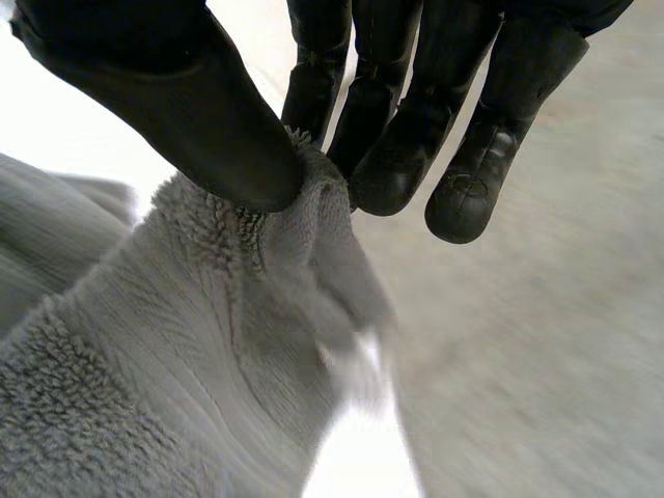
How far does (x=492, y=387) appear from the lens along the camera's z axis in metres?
0.558

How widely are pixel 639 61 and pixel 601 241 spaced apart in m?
0.276

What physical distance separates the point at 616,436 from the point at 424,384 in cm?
23.5

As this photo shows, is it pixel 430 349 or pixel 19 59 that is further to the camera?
pixel 430 349

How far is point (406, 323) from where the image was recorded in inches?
25.52

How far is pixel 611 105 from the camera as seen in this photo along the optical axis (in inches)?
23.12

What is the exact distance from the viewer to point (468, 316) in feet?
1.977

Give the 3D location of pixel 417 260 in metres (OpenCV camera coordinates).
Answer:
(0.146, 0.025, 0.672)

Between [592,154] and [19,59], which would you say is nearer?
[19,59]

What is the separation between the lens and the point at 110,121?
1.508ft

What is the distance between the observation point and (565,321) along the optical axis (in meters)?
0.537

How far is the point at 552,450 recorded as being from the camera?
1.648 feet

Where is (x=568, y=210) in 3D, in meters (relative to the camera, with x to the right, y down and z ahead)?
(0.340, -0.050, 0.576)

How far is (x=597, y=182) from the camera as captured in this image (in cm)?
56.7

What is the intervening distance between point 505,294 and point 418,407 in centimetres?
20.9

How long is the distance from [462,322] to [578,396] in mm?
169

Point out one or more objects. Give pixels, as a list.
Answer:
- towel (187, 343)
